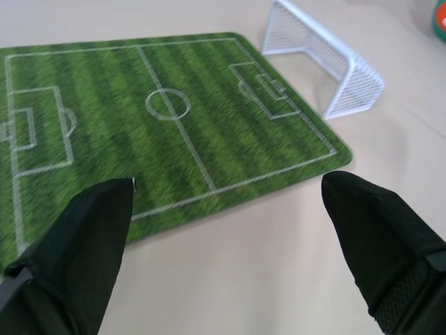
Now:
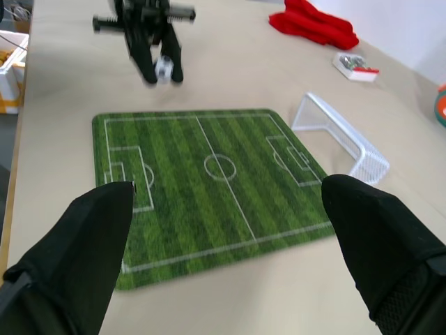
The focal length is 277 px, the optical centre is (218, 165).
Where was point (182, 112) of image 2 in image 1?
[118, 42]
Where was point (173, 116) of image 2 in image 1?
[105, 47]
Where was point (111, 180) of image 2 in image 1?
[12, 132]
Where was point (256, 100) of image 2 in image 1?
[216, 23]
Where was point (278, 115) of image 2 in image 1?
[245, 38]
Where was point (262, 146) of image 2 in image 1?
[224, 76]
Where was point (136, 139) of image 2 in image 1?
[52, 78]
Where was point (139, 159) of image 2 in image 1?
[53, 102]
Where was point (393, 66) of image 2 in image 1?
out of view
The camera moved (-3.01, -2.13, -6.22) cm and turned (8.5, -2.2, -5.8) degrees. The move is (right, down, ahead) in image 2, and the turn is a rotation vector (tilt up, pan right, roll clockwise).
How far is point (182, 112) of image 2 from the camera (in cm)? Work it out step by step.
Match in image 1: (118, 42)
Lens distortion: small
With the camera's turn undone = (118, 42) rotated by (-8.5, 2.2, 5.8) degrees = (145, 81)
Shift in x = 145 - 182 = -37 px
Pixels from centre = 145 - 218 = -73 px
Depth = (focal length * move right - pixels from centre * move ahead) / shift = (277 * (-3.01) - (-73) * (-6.22)) / (-37) = (-833.77 - 454.06) / (-37) = -1287.83 / (-37) = 34.8 cm
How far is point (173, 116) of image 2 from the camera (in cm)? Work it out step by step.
Match in image 1: (105, 47)
Lens distortion: small
With the camera's turn undone = (105, 47) rotated by (-8.5, 2.2, 5.8) degrees = (132, 85)
Shift in x = 132 - 173 = -41 px
Pixels from centre = 132 - 218 = -86 px
Depth = (focal length * move right - pixels from centre * move ahead) / shift = (277 * (-3.01) - (-86) * (-6.22)) / (-41) = (-833.77 - 534.92) / (-41) = -1368.69 / (-41) = 33.4 cm
